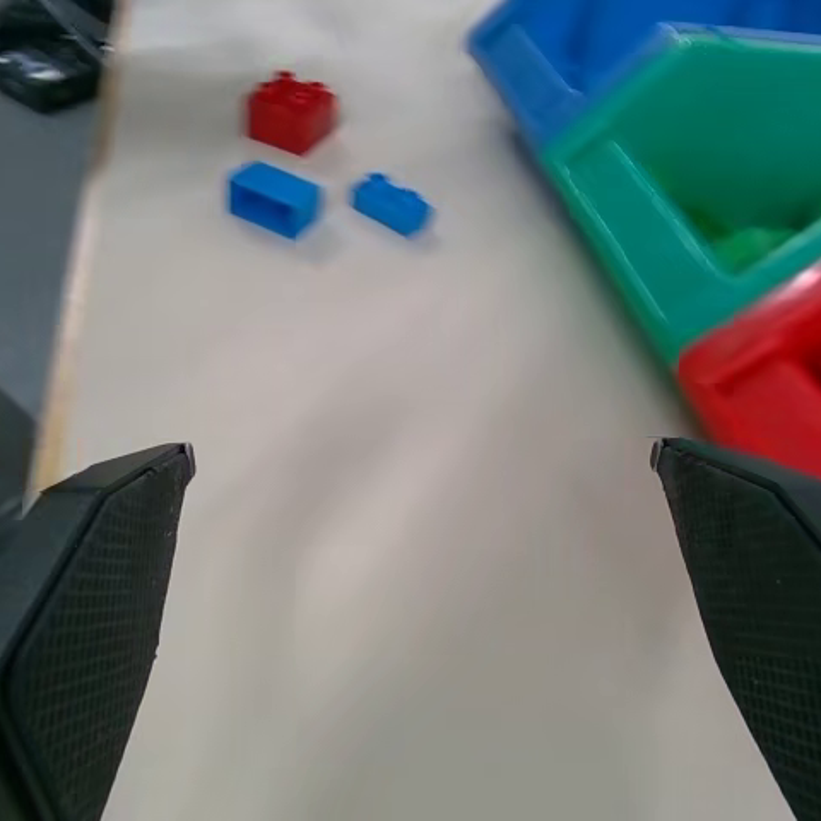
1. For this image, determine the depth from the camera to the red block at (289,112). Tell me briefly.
I'd estimate 30.0 centimetres.
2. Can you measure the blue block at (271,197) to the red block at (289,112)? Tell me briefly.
Looks like 6.8 centimetres.
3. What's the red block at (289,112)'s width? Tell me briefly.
Around 4.1 centimetres, I'd say.
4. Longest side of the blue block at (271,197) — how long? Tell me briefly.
Approximately 3.5 centimetres.
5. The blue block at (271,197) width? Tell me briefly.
2.3 centimetres or so.
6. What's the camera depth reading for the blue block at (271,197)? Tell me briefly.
25.6 centimetres.
